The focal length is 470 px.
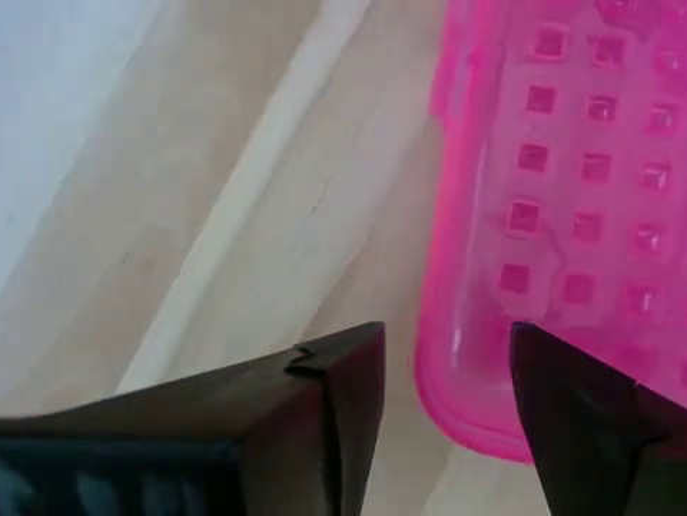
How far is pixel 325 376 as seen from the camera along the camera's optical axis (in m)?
0.074

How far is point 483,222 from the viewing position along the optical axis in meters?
0.124

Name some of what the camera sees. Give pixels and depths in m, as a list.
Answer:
- pale wooden bench (145, 188): 0.142 m
- pink lid (644, 202): 0.120 m

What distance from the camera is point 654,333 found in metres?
0.116

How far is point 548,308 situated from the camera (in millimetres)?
119

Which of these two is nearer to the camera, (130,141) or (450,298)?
(450,298)

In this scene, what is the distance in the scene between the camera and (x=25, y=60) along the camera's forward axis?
0.152m

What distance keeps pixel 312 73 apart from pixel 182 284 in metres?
0.073

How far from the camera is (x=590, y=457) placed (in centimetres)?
6.8

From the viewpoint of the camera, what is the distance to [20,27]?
0.504 feet

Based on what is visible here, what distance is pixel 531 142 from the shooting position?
0.412ft

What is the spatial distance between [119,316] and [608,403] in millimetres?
127

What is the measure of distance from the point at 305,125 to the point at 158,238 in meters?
0.054

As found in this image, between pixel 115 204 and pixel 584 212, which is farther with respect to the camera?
pixel 115 204

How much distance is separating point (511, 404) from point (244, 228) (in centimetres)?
8.8

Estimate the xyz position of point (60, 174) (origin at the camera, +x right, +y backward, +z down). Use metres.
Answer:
(-0.084, -0.146, -0.025)

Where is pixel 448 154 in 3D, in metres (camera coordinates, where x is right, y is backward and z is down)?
(0.030, -0.130, -0.029)
